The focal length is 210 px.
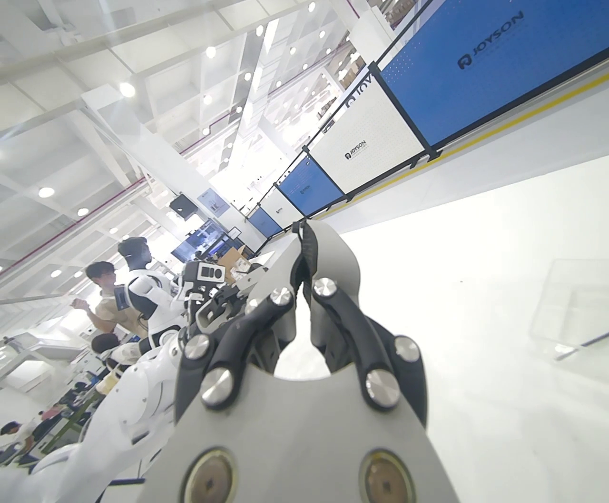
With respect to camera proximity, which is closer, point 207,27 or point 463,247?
point 463,247

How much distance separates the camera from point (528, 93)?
161.4cm

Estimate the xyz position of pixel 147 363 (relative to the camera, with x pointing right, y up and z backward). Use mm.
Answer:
(-250, -186, -309)

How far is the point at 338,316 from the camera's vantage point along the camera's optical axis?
7.8 cm

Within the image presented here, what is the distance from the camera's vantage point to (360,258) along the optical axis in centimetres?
59.8

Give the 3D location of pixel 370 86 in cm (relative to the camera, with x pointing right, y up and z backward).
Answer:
(53.6, 154.8, -219.5)

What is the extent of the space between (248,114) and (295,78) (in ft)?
5.891

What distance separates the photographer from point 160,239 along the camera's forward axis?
484.3cm

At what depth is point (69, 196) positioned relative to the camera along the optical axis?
3.766m

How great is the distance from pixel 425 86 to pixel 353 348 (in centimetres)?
251.6

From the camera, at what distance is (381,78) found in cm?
206.9

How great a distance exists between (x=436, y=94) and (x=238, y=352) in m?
2.536

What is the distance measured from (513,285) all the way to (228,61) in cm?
580.4

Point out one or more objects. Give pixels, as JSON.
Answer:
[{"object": "thin dark strip", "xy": [595, 340]}, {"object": "clear box", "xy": [570, 295]}]

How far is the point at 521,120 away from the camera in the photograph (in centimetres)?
167.8

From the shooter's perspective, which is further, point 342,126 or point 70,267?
point 70,267

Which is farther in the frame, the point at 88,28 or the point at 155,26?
the point at 155,26

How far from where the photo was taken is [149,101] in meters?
3.633
